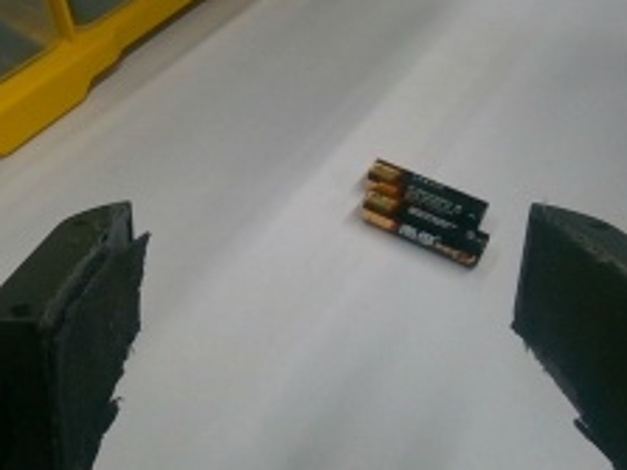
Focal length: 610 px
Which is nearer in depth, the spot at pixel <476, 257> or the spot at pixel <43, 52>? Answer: The spot at pixel <476, 257>
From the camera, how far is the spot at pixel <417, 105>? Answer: ~30.0 centimeters
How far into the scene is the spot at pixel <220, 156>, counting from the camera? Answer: ~27.5 centimeters
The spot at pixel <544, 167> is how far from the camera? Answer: ~27.8 centimeters
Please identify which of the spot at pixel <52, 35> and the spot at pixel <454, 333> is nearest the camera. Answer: The spot at pixel <454, 333>
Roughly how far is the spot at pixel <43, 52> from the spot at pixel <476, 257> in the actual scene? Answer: ~21.4 centimeters
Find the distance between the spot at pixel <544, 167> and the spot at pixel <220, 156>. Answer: ~14.5 centimeters
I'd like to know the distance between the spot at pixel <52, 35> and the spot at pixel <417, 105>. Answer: ~17.8 centimeters
